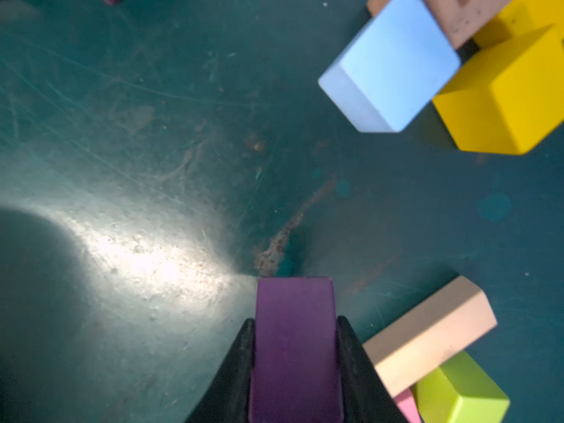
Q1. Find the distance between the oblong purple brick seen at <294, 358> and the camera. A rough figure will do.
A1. The oblong purple brick seen at <294, 358> appears at a camera distance of 80 mm.

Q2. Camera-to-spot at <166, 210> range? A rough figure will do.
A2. Along the camera's viewing axis, the spot at <166, 210> is 104 mm out.

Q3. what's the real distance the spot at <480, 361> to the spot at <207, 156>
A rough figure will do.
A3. The straight-line distance between the spot at <480, 361> and the spot at <207, 156> is 198 mm.

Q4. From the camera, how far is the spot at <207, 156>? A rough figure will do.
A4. From the viewpoint of this photo, the spot at <207, 156> is 100 mm away.

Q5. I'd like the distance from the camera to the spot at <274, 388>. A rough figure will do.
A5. In camera coordinates, the spot at <274, 388> has a depth of 77 mm.

